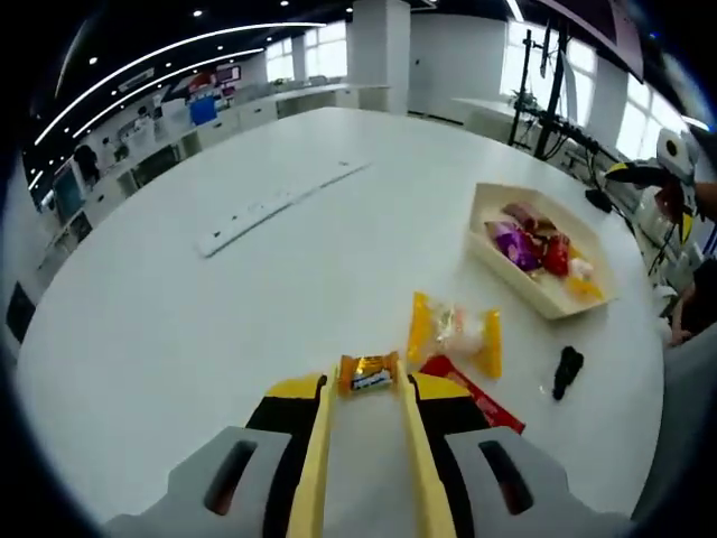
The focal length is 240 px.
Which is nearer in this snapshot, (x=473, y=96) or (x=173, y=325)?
(x=173, y=325)

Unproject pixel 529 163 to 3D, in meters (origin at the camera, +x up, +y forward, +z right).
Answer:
(0.277, 0.446, 0.410)

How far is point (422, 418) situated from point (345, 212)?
0.24 meters

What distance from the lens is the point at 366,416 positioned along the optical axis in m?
0.13

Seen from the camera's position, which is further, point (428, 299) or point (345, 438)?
point (428, 299)

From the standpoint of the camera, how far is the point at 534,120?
984 millimetres

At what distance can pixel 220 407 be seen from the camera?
0.12 metres

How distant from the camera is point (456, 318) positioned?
0.15 meters

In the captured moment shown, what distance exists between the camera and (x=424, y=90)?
3490 millimetres

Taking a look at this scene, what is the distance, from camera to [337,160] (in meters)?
0.38

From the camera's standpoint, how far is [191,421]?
111 mm

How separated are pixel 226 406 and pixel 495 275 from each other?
249 mm

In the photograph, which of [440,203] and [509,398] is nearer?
[509,398]

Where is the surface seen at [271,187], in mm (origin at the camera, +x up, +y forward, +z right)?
(129, 322, -144)

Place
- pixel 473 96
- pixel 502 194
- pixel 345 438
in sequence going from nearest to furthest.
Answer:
pixel 345 438 < pixel 502 194 < pixel 473 96

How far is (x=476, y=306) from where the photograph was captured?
179 millimetres

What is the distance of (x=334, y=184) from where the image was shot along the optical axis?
12.53 inches

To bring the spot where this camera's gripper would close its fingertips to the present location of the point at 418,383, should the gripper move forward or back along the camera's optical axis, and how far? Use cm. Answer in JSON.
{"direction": "back", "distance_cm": 3.4}

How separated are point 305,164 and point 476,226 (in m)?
0.30

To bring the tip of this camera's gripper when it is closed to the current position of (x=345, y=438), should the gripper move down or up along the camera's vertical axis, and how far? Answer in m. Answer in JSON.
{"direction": "down", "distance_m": 0.049}

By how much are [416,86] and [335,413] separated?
16.866ft

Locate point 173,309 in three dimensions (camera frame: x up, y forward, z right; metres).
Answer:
(-0.037, 0.176, -0.193)

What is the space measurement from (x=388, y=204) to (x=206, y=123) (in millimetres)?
2037

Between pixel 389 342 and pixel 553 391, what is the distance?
137 mm

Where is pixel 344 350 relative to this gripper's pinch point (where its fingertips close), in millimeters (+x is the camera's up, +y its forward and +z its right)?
(-3, 34, -13)

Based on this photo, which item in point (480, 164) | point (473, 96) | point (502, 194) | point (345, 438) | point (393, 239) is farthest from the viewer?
point (473, 96)

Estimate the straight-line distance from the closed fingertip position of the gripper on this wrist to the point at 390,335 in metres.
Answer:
0.05
